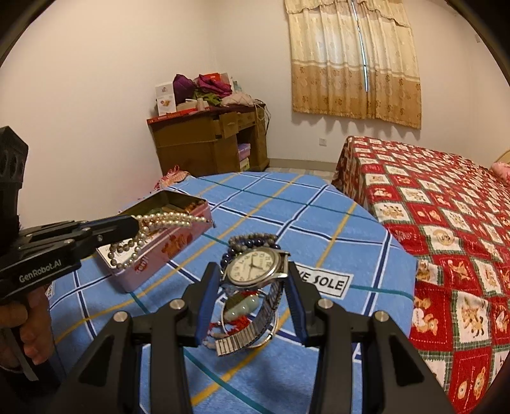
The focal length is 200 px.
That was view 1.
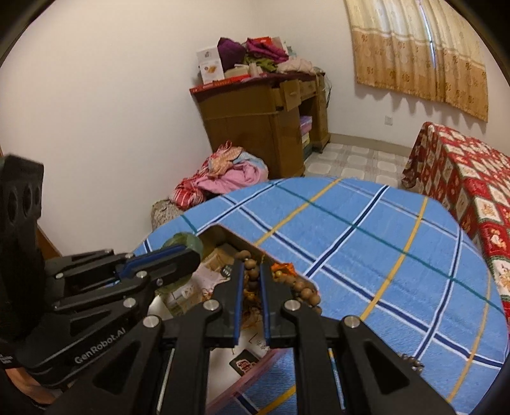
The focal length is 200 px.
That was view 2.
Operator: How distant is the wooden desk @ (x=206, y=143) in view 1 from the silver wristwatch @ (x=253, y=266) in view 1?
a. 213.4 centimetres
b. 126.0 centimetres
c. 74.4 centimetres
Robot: b.
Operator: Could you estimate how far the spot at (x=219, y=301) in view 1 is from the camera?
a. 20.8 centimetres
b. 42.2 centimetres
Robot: a.
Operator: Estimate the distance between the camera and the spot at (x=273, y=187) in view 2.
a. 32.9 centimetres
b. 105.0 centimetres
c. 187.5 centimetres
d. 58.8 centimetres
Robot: a.
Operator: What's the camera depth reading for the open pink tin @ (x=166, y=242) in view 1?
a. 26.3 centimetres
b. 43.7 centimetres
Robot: a.
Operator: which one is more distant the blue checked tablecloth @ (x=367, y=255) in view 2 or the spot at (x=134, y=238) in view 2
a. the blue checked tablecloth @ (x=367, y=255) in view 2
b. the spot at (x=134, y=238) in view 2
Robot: b.
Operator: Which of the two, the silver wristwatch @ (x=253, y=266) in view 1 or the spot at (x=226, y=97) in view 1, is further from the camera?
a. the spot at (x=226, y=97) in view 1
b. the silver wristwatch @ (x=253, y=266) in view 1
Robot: a.
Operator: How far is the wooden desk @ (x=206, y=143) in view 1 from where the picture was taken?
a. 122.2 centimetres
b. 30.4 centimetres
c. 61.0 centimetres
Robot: a.
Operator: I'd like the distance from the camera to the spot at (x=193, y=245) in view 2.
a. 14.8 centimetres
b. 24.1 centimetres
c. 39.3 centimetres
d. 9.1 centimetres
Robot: a.
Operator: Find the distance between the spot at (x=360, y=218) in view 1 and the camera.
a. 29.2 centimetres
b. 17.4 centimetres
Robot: a.
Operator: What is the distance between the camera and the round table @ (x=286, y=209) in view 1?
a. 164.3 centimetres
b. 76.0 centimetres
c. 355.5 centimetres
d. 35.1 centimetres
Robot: d.
